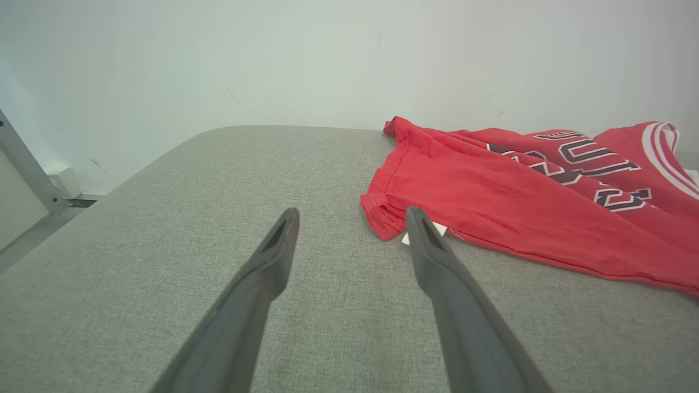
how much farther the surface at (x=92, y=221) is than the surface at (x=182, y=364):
211 mm
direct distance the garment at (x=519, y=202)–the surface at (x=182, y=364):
281 mm
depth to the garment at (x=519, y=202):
252 mm
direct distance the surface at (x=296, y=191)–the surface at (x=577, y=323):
257 mm
